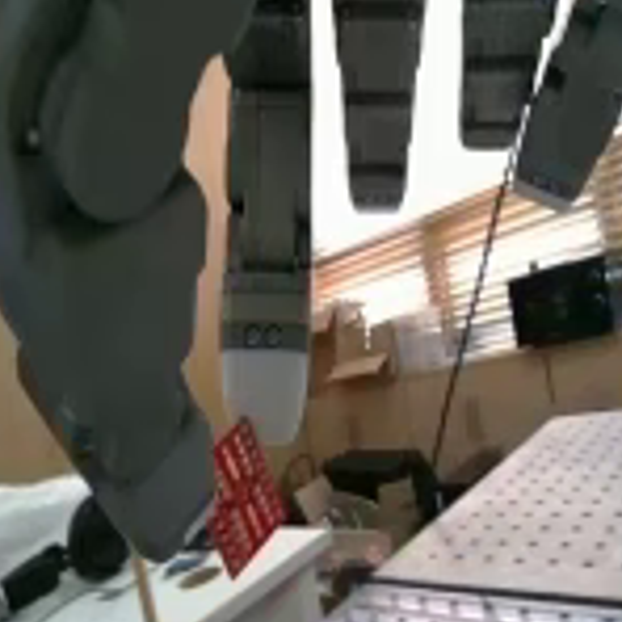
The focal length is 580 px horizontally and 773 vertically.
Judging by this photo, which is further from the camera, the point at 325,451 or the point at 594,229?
the point at 325,451

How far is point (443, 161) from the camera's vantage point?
301.7 cm

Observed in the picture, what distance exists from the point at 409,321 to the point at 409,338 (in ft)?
0.226

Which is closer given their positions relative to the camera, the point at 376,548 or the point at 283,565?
the point at 283,565

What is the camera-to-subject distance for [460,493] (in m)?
2.491

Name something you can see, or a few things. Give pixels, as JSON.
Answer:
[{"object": "pcb board", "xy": [245, 498]}]

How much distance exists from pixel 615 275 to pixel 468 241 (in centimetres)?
74.8

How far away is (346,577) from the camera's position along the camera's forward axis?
2.224 meters

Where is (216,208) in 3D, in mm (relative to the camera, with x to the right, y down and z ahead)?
(-537, -440, 3362)

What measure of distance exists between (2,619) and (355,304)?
2.744 metres

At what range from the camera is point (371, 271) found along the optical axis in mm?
3394

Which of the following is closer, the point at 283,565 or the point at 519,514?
the point at 519,514

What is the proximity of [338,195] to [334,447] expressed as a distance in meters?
1.149

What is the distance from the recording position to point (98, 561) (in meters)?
0.889

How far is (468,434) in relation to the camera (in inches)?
109.72

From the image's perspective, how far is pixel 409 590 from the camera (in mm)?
413

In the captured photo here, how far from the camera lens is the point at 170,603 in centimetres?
73.1

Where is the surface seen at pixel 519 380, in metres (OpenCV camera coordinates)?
(0.954, 0.240, 2.589)
